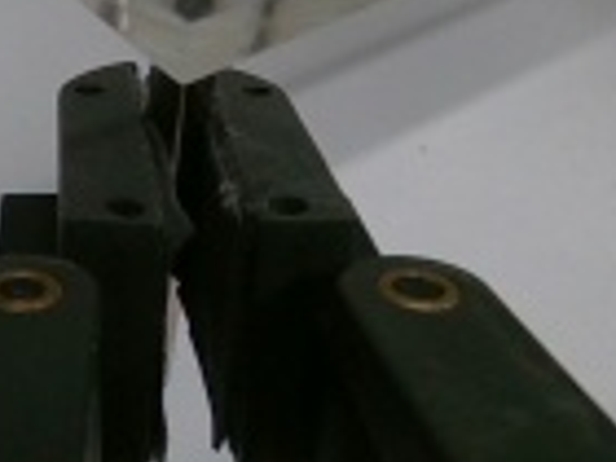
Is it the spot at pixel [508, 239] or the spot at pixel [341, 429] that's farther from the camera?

The spot at pixel [508, 239] is further away.

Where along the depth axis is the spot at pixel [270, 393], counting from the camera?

79 millimeters, roughly.

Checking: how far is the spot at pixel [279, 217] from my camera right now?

78 millimeters or so.

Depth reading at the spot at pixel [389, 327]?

Depth: 71 millimeters.

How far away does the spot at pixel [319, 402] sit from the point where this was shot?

Looks like 79 millimeters.

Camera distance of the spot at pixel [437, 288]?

Maybe 77 millimeters.

